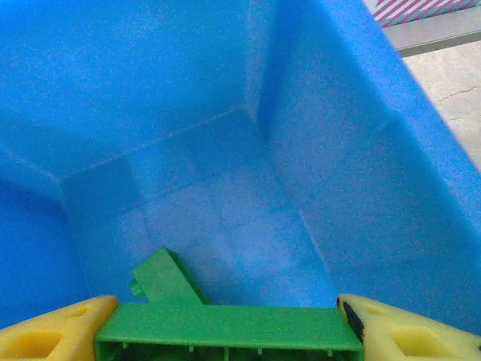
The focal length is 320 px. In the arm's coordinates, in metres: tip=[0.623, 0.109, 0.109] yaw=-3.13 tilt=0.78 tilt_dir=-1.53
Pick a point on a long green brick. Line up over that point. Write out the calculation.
Long green brick: at (228, 338)
Going straight down, the gripper lands at: (224, 313)
Gap right in the picture ≈ 0.001 m
Gap up in the picture ≈ -0.005 m
Picture right, in the arm's axes = (cos(yaw), sin(yaw)) = (cos(-3.13), sin(-3.13)) = (-1.000, -0.012)
Picture up, in the arm's axes = (-sin(yaw), cos(yaw)) = (0.012, -1.000)
Move = gap right × picture right + gap up × picture up = 0.001 × (-1.000, -0.012) + (-0.005) × (0.012, -1.000) = (-0.001, 0.005) m
Target = tip + move = (0.623, 0.109) + (-0.001, 0.005) = (0.622, 0.114) m
Length of the move = √((-0.001)² + 0.005²) = 0.005 m
Lined up already (within 0.02 m)? 0.005 < 0.02, so yes
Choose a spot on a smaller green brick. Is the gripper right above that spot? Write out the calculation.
Smaller green brick: at (163, 278)
Going straight down, the gripper lands at: (224, 313)
Gap right in the picture ≈ -0.030 m
Gap up in the picture ≈ 0.013 m
Picture right, in the arm's axes = (cos(yaw), sin(yaw)) = (cos(-3.13), sin(-3.13)) = (-1.000, -0.012)
Picture up, in the arm's axes = (-sin(yaw), cos(yaw)) = (0.012, -1.000)
Move = gap right × picture right + gap up × picture up = -0.030 × (-1.000, -0.012) + 0.013 × (0.012, -1.000) = (0.030, -0.013) m
Target = tip + move = (0.623, 0.109) + (0.030, -0.013) = (0.653, 0.096) m
Length of the move = √(0.030² + (-0.013)²) = 0.033 m
Lined up (within 0.02 m)? 0.033 ≥ 0.02, so no
